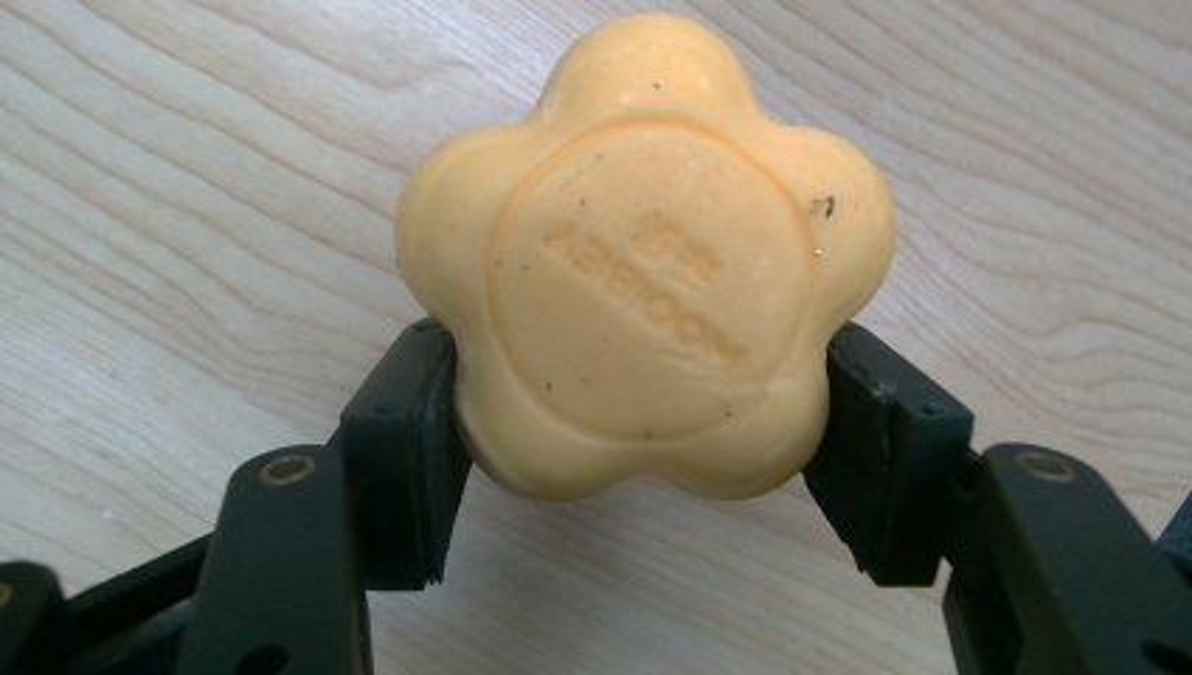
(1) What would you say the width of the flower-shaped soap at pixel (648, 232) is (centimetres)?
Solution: 5.9
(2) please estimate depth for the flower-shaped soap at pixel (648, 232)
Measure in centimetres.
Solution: 6.8
